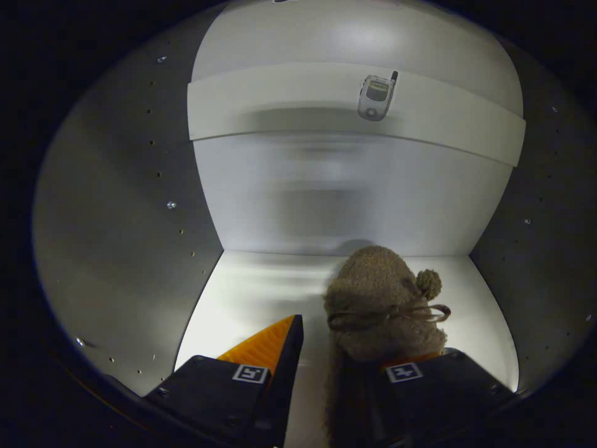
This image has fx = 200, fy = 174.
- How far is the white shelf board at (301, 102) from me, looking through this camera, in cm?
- 13.2 cm
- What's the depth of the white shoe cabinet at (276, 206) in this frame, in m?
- 0.196 m
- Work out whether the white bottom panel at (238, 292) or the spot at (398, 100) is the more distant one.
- The white bottom panel at (238, 292)
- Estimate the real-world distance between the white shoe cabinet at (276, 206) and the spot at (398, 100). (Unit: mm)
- 155 mm
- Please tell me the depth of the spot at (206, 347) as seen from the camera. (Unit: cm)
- 12.7 cm
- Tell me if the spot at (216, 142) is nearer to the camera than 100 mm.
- No
